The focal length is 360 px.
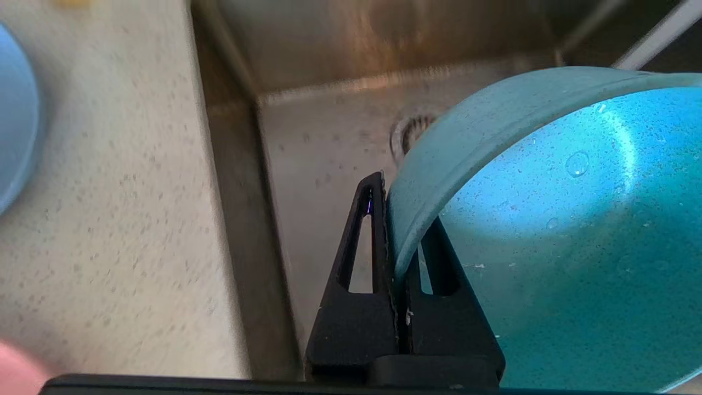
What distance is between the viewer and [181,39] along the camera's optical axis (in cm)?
28.4

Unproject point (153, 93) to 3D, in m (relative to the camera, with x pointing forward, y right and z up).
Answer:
(0.275, -0.152, 0.083)

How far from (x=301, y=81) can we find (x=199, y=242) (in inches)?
11.35

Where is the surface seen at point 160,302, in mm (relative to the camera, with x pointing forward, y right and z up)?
(261, -140, -74)

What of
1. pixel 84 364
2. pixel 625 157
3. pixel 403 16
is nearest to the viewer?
pixel 625 157

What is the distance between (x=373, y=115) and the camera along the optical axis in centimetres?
51.0

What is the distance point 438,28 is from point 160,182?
1.186 feet

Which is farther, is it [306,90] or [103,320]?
[306,90]

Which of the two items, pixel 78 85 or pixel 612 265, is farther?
pixel 78 85

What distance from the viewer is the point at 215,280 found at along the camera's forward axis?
0.874ft

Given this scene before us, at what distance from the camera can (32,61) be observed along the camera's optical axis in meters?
0.269

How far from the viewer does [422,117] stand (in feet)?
1.703

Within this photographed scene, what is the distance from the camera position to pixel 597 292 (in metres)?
0.165

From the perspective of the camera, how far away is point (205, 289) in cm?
26.5

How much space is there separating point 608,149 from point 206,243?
0.829 feet

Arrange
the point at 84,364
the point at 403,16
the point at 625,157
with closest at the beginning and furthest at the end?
the point at 625,157, the point at 84,364, the point at 403,16

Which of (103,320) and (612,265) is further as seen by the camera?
(103,320)

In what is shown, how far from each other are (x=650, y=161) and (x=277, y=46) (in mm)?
363

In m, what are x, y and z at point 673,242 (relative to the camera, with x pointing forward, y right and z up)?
(0.151, 0.138, -0.018)

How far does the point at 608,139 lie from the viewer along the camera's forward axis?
0.471 feet

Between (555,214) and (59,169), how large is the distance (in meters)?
0.326

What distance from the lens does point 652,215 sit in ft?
0.506

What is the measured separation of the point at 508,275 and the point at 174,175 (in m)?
0.237
